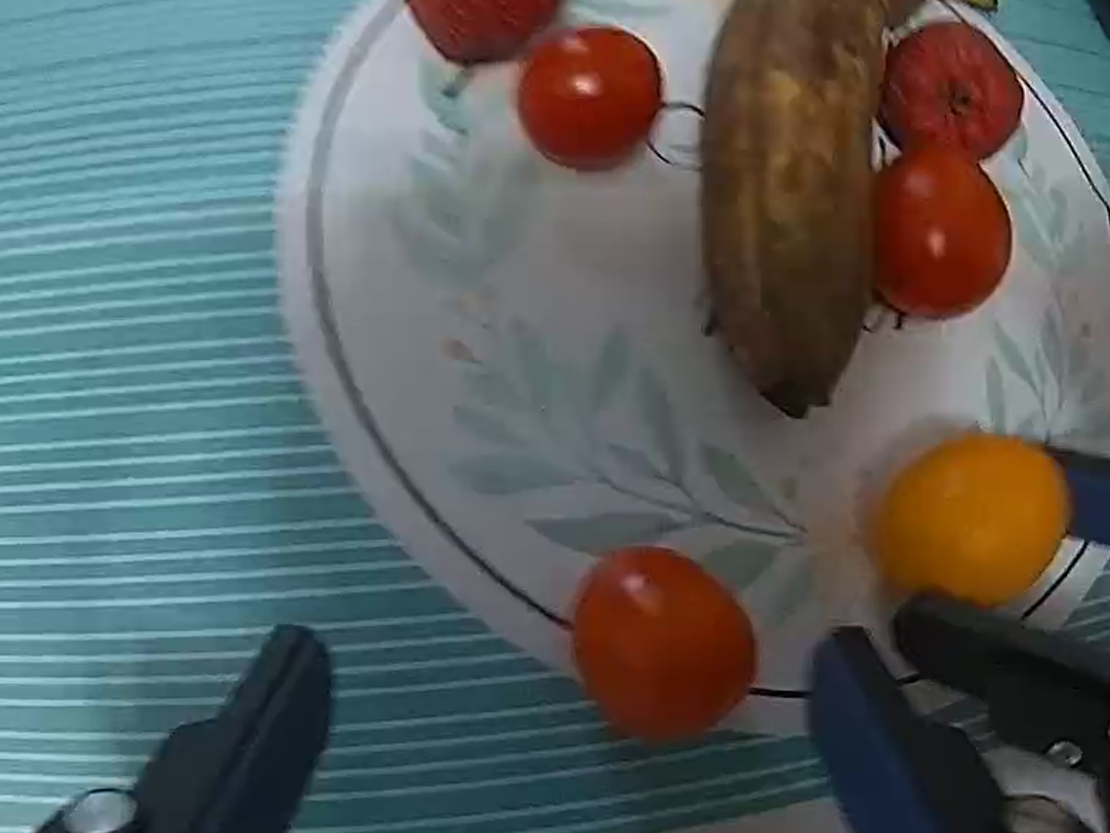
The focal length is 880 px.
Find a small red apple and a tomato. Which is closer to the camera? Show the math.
Small red apple: at (951, 88), depth ~ 16.4 cm
Tomato: at (662, 640), depth ~ 12.0 cm
Compare the depths: 12.0 < 16.4
Closer to the camera: tomato
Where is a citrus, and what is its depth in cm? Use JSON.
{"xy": [971, 517], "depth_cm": 13.2}
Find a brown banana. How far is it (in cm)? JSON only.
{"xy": [801, 154], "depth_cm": 14.2}
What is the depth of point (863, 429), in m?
0.162
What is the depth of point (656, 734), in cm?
12.1
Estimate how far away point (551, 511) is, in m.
0.147
